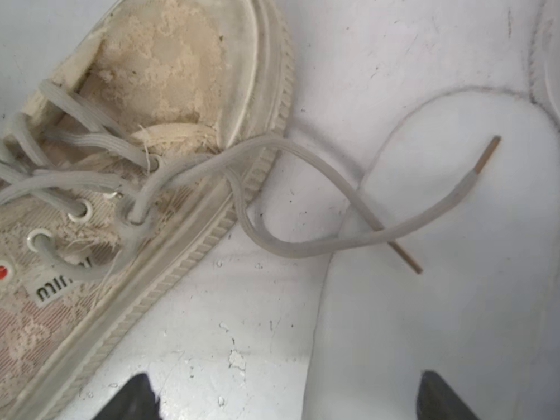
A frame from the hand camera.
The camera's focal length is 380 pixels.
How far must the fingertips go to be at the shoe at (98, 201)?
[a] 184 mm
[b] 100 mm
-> b
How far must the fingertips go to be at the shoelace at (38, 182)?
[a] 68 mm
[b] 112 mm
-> b
